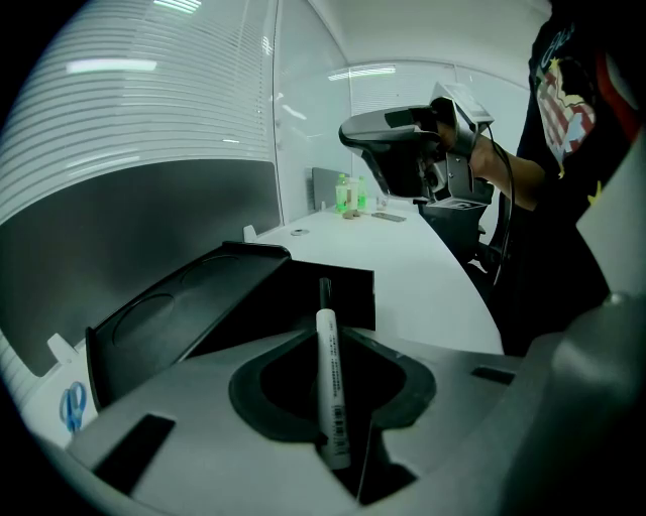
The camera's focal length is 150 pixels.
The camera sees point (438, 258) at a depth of 0.33 m.
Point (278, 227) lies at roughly 0.57 m from the camera.
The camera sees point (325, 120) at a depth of 0.81 m.
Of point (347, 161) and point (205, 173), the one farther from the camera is point (347, 161).
